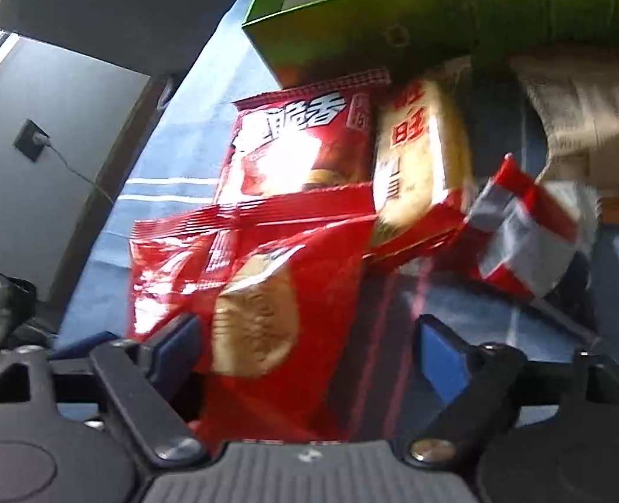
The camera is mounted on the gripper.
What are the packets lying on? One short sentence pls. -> They're lying on a dark blue cloth with stripes.
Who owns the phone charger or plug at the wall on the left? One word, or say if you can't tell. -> Unknown
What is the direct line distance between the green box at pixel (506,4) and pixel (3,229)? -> The estimated distance from pixel (3,229) to the green box at pixel (506,4) is 108.0cm.
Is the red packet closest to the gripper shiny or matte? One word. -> Shiny
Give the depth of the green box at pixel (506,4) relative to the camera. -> The green box at pixel (506,4) has a depth from the camera of 15.3cm.
